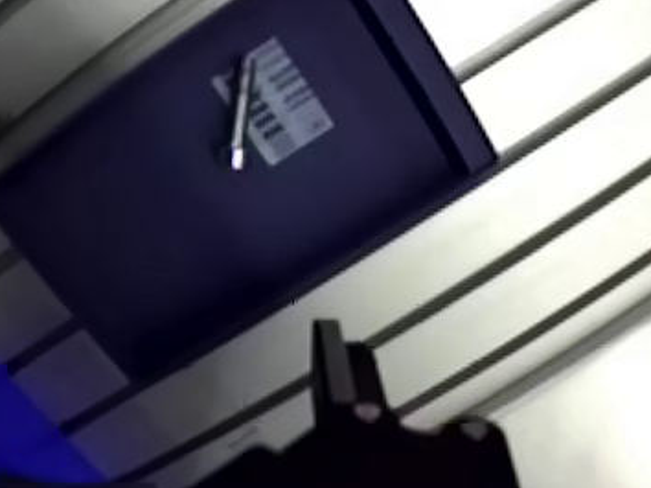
[request] Does the white printed label fit in 1 centimetre of space side to side?
1. Yes
2. No
[reply] 2. No
[request] What's the range from the camera to the white printed label?
1. 53.9 centimetres
2. 32.2 centimetres
[reply] 2. 32.2 centimetres
